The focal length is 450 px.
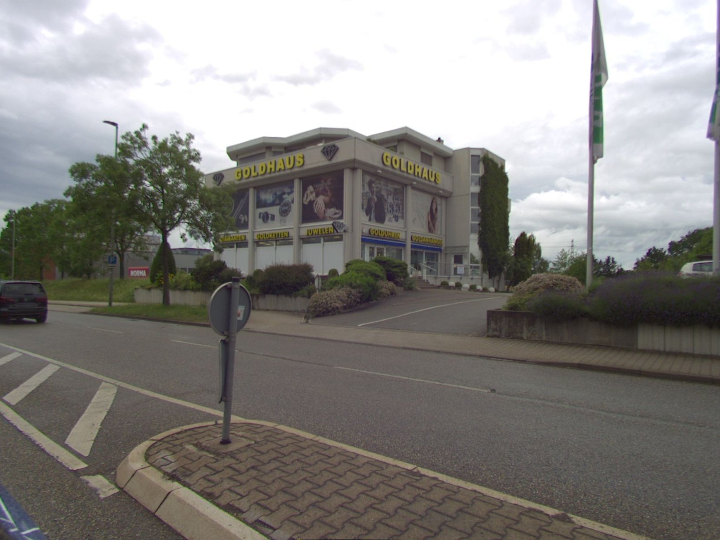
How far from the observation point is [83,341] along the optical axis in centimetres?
1168

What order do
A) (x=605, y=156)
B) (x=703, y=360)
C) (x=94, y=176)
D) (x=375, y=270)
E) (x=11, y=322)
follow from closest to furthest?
(x=703, y=360)
(x=605, y=156)
(x=11, y=322)
(x=94, y=176)
(x=375, y=270)

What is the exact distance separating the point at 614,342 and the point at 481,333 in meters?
3.29

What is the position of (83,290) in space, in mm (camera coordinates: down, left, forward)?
(2149, 29098, 46634)

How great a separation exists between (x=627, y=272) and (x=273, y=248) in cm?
2723

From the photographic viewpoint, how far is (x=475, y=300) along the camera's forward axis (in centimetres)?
2065

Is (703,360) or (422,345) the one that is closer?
(703,360)

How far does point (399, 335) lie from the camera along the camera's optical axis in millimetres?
13061

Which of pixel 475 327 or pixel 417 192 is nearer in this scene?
pixel 475 327

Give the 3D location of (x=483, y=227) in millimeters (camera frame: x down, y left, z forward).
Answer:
(-3442, -10393, 38178)

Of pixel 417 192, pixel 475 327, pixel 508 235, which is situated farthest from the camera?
pixel 508 235

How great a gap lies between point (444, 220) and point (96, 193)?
90.8ft

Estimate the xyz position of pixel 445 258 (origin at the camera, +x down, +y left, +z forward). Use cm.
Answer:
(-92, -745, 3930)

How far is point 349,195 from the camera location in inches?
1167

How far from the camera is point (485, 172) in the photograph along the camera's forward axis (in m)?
38.5

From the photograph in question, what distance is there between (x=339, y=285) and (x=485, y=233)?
68.3 ft

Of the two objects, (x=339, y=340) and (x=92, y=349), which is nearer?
(x=92, y=349)

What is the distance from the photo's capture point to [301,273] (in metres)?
25.1

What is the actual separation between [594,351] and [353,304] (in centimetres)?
1104

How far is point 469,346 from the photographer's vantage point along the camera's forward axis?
1102cm

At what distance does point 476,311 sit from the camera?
17.2 metres

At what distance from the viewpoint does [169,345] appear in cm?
1104

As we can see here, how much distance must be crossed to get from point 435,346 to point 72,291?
50787mm
